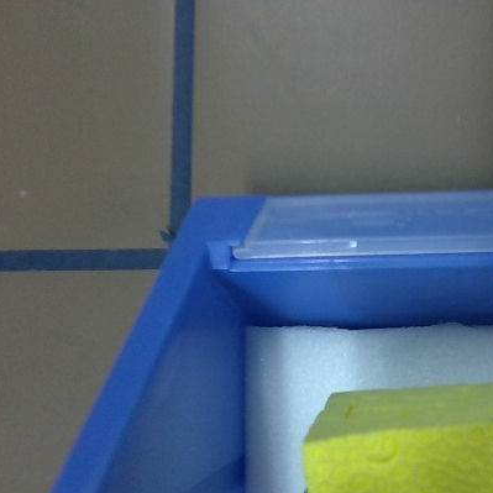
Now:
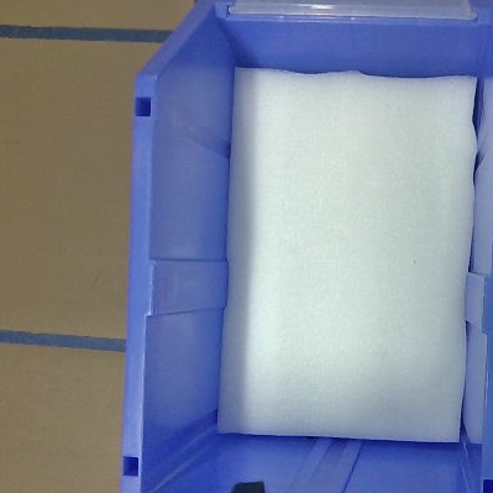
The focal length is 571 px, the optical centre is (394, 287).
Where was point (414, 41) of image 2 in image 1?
out of view
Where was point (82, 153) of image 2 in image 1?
out of view
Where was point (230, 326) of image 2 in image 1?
out of view
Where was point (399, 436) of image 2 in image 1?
out of view
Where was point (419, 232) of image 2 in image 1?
out of view
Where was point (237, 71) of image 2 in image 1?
[250, 331]
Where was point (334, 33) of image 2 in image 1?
[422, 279]
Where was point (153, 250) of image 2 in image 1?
out of view
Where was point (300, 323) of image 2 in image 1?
out of view
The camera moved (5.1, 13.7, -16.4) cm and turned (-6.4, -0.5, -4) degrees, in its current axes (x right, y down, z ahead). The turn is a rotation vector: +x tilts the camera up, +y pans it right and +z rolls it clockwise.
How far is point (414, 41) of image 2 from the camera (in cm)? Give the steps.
Same point in image 1: out of view, so can't triangulate
Depth by eye ≈ 36.5 cm
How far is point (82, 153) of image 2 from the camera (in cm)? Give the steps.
Same point in image 1: out of view, so can't triangulate
Depth by eye ≈ 43.5 cm
